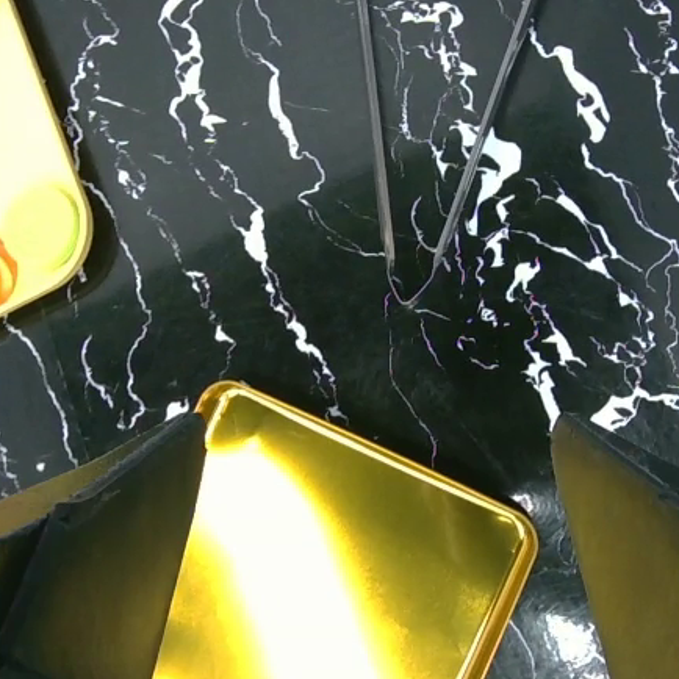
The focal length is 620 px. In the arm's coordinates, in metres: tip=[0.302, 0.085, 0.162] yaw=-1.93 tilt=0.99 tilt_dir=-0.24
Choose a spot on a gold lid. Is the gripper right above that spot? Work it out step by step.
Gold lid: at (348, 595)
Where the gripper would land: (436, 423)
Gap right in the image: about -0.045 m
Gap up in the image: about -0.083 m
Image right, in the arm's axes = (cos(yaw), sin(yaw)) = (cos(-1.93), sin(-1.93)) = (-0.352, -0.936)
Image up, in the arm's axes = (-sin(yaw), cos(yaw)) = (0.936, -0.352)
Move = gap right * image right + gap up * image up = -0.045 * (-0.352, -0.936) + (-0.083) * (0.936, -0.352) = (-0.062, 0.071) m
Goal = tip + move = (0.302, 0.085) + (-0.062, 0.071) = (0.240, 0.156) m
Length of the move = sqrt((-0.062)^2 + 0.071^2) = 0.094 m
Lined up (within 0.02 m)? 0.094 >= 0.02, so no
